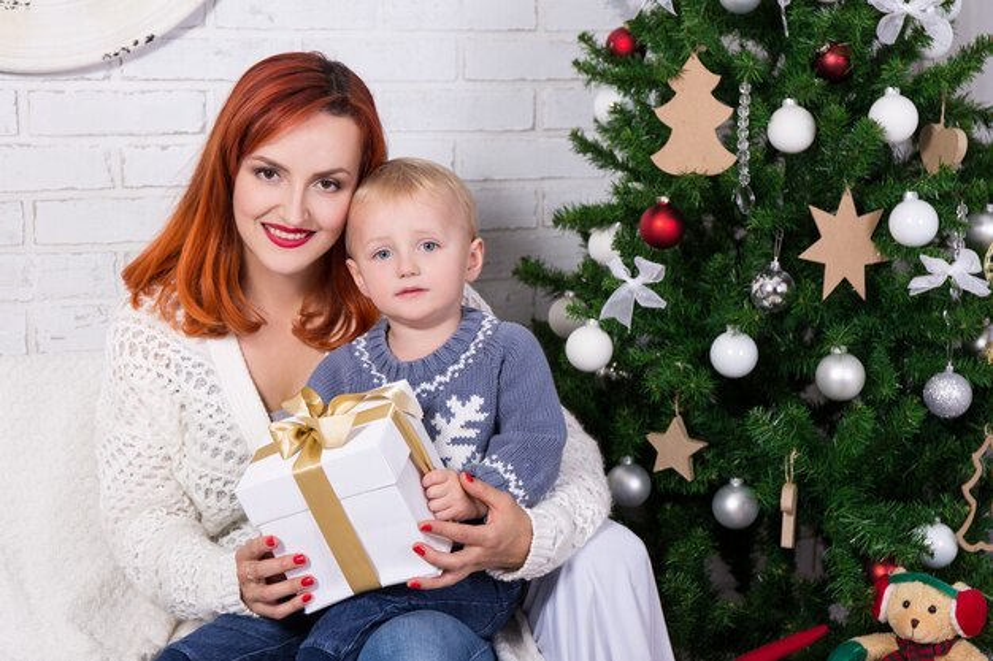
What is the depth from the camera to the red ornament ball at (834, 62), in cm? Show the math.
Edges: (832, 42), (832, 82)
Real size parallel to the image plane ≈ 6.0 cm
Size in pixels = 82 - 42 = 40 px
Focal length ≈ 1210 px
Depth = focal length × real size / size in pixels = 1210 × 6.0 / 40 = 181.5 cm
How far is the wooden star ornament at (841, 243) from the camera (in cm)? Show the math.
Edges: (850, 188), (851, 286)
Real size parallel to the image plane ≈ 14.6 cm
Size in pixels = √((851 - 850)² + (286 - 188)²) = 98 px
Depth = focal length × real size / size in pixels = 1210 × 14.6 / 98 = 180.3 cm
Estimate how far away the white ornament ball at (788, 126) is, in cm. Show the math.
Edges: (808, 110), (776, 150)
Real size parallel to the image plane ≈ 7.5 cm
Size in pixels = √((808 - 776)² + (150 - 110)²) = 51 px
Depth = focal length × real size / size in pixels = 1210 × 7.5 / 51 = 177.9 cm
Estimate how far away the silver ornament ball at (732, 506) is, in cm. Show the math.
Edges: (719, 489), (752, 524)
Real size parallel to the image plane ≈ 7.9 cm
Size in pixels = √((752 - 719)² + (524 - 489)²) = 48 px
Depth = focal length × real size / size in pixels = 1210 × 7.9 / 48 = 199.1 cm
